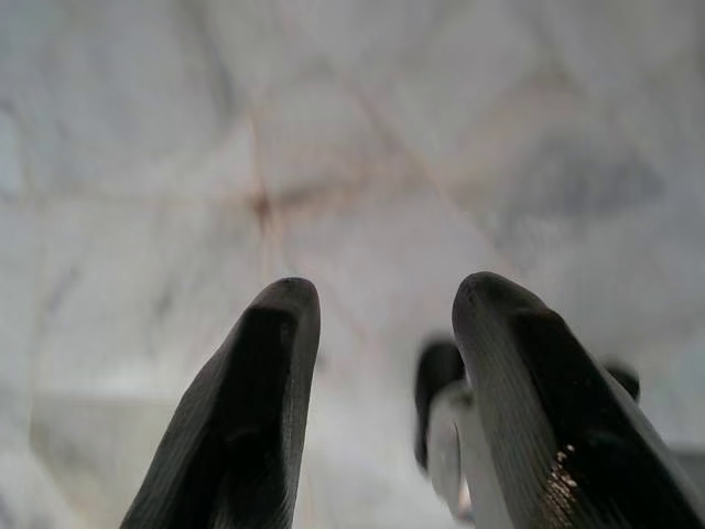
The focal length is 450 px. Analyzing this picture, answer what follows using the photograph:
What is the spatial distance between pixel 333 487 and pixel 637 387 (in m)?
0.462

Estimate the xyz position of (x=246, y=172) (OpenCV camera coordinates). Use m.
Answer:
(-0.174, -0.145, 0.716)

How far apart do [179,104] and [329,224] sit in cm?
35.9

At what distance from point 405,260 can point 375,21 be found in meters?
0.404

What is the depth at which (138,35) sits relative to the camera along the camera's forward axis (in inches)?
32.42

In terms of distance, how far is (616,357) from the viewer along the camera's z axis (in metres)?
0.650

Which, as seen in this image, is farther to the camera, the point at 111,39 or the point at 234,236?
the point at 111,39

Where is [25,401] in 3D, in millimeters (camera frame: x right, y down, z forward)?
(-541, 225, 737)

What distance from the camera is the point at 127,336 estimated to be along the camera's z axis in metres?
0.723

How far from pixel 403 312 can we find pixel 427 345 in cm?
6.0

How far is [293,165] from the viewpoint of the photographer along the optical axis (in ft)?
2.299

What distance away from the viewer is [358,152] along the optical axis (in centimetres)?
69.1

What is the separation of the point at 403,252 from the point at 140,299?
427mm

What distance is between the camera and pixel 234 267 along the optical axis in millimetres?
704

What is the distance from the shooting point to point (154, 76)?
808 millimetres

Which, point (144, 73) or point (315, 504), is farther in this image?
point (144, 73)

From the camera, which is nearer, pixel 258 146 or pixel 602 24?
pixel 258 146

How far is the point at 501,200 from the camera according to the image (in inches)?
26.48

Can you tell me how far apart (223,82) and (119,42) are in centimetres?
24.1

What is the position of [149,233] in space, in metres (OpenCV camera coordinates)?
(-0.341, -0.051, 0.743)

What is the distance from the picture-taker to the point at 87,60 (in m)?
0.831
